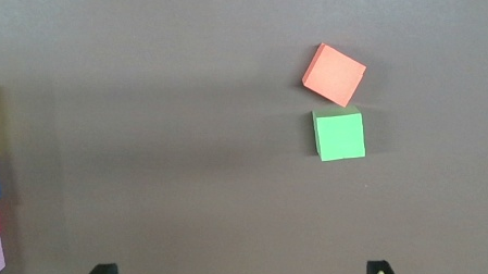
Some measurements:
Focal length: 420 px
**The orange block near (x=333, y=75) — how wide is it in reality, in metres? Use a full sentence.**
For the orange block near (x=333, y=75), the width is 0.065 m.

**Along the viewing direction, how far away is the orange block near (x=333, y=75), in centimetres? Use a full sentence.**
The orange block near (x=333, y=75) has a depth from the camera of 53.3 cm.

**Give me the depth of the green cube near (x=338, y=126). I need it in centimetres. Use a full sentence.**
Relative to the camera, the green cube near (x=338, y=126) sits at a depth of 54.7 cm.

